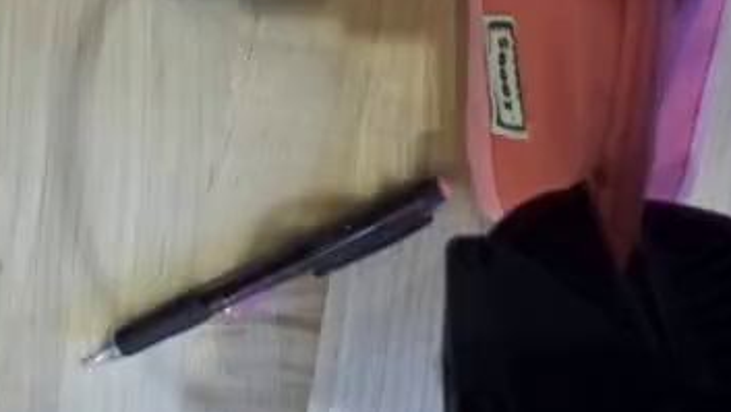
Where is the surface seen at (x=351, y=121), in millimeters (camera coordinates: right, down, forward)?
(-5, -30, 269)

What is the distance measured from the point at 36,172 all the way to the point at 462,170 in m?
0.152

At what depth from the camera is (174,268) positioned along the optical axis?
0.929 ft

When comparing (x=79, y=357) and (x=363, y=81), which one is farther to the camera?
(x=79, y=357)

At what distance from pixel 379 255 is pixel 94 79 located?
0.118 meters

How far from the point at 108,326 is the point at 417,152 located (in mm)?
130

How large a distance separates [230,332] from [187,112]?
0.268 feet

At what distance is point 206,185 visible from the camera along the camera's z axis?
0.907ft

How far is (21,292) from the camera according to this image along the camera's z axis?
288mm

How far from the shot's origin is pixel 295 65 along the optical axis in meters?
0.266

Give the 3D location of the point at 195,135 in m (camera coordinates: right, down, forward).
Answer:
(-0.060, -0.025, 0.273)

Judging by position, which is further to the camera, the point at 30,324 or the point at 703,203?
the point at 30,324

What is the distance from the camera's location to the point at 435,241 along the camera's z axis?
0.275 m

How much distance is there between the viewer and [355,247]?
0.886 feet

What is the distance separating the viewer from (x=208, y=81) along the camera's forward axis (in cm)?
26.9

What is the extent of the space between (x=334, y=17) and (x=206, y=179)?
0.074 m

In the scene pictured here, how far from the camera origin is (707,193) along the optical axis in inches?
10.47

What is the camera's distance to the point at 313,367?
0.287 m

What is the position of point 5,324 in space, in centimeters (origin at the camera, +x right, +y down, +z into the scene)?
(-13.0, 4.2, 29.1)

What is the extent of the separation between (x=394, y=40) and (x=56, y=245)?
0.142 m

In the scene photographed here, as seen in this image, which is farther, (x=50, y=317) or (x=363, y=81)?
(x=50, y=317)
